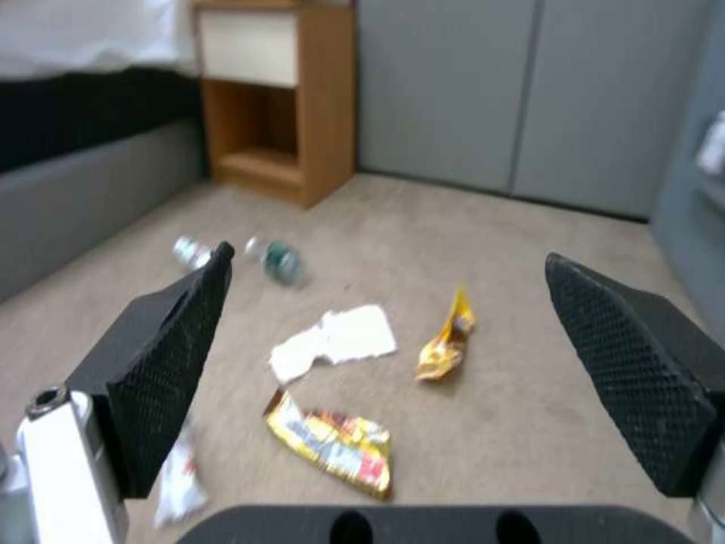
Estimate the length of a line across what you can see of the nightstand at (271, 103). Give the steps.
Actual size ~ 47.3 cm
Endpoints: (203, 103), (355, 103)
Size in pixels = 355 - 203 = 152 px
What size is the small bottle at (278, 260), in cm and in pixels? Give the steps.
Actual size ~ 16.2 cm
Endpoints: (250, 239), (304, 279)
Size in pixels = sqrt((304 - 250)**2 + (279 - 239)**2) = 67 px
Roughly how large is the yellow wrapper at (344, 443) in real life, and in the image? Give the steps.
Actual size ~ 18.4 cm
Endpoints: (269, 404), (389, 467)
Size in pixels = sqrt((389 - 269)**2 + (467 - 404)**2) = 136 px
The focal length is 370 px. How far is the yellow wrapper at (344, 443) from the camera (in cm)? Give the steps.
Distance = focal length * actual size / size in pixels = 370 * 18.4 / 136 = 50.1 cm
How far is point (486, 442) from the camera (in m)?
0.521
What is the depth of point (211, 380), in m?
0.599
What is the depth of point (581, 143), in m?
1.101
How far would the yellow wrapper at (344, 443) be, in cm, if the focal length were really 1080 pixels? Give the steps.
Distance = focal length * actual size / size in pixels = 1080 * 18.4 / 136 = 146.1 cm
